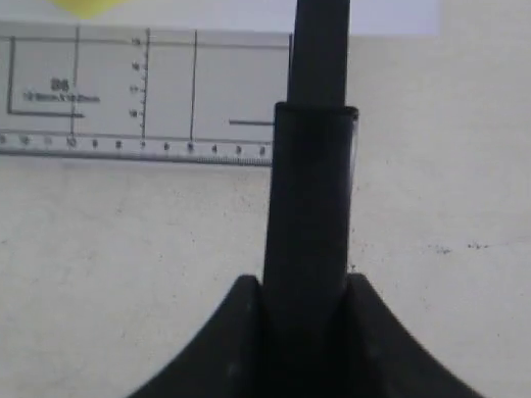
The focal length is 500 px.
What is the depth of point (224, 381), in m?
0.069
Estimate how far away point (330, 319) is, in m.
0.093
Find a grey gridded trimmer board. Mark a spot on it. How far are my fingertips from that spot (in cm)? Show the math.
Where the fingertips would meet: at (299, 311), depth ≈ 12.0 cm
Grey gridded trimmer board: at (65, 91), depth ≈ 21.0 cm
Forward = object depth - fingertip depth = 21.0 - 12.0 = 9.0 cm
Right of the fingertips ≈ -9.7 cm
Down from the fingertips ≈ -6.8 cm
Straight-line distance = sqrt(forward^2 + right^2 + down^2) = sqrt(9.0^2 + (-9.7)^2 + (-6.8)^2) = 14.9 cm
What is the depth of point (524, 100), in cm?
23.4
